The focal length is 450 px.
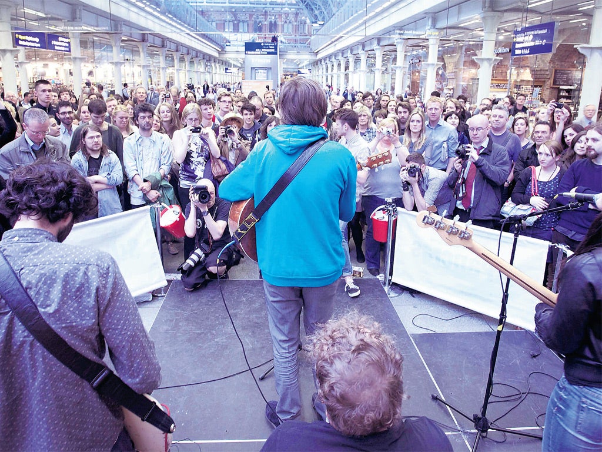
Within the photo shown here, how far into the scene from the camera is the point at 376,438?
1156 mm

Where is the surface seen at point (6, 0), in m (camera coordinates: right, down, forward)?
(-7.68, -5.86, 11.69)

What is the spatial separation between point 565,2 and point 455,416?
33.3 ft

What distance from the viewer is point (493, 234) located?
3.70 meters

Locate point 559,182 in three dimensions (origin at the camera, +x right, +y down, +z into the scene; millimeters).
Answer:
(2281, -387, 3961)

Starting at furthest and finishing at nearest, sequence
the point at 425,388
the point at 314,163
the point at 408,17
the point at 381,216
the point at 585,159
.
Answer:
the point at 408,17 → the point at 381,216 → the point at 585,159 → the point at 425,388 → the point at 314,163

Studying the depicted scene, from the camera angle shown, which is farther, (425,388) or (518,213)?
(518,213)

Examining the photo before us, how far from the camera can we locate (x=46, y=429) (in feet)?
4.32

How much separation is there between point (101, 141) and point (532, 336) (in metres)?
4.23

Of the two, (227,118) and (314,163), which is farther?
(227,118)

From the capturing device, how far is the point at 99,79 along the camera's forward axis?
17.5 meters

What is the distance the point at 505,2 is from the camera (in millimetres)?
11664

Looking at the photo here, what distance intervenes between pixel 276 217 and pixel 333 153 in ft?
1.32

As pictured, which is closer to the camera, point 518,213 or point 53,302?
point 53,302

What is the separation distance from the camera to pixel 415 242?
4.20 meters

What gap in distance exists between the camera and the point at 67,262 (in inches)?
49.9

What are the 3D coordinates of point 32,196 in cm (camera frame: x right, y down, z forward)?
(-79, -9, 131)

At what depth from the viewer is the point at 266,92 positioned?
10.6m

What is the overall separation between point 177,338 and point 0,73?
13318mm

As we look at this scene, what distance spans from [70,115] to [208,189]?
10.8 ft

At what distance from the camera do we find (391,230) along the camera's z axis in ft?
14.1

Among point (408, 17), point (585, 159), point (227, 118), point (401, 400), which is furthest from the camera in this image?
point (408, 17)

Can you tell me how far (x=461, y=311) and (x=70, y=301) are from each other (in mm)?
3578
